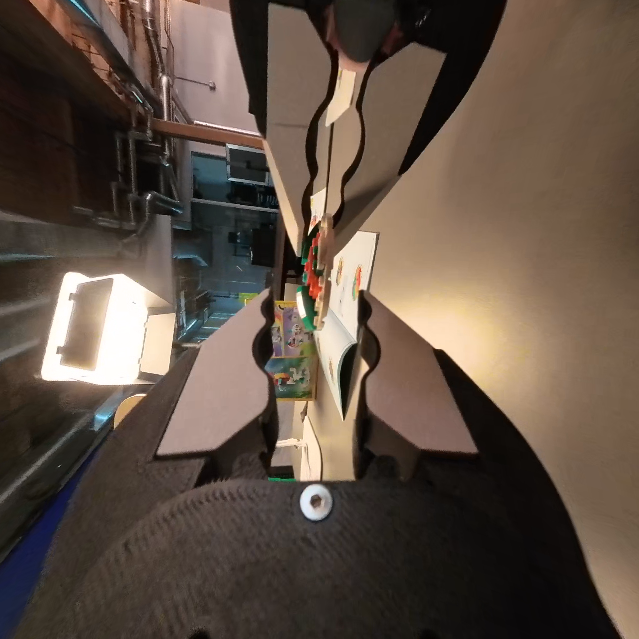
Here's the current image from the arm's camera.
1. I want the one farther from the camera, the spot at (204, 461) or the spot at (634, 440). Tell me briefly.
The spot at (634, 440) sits farther back.
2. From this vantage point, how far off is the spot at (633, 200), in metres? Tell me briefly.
About 0.089 m from the camera.
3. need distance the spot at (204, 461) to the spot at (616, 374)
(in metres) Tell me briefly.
Just about 0.131 m.
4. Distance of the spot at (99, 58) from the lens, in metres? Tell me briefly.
3.541 m from the camera.
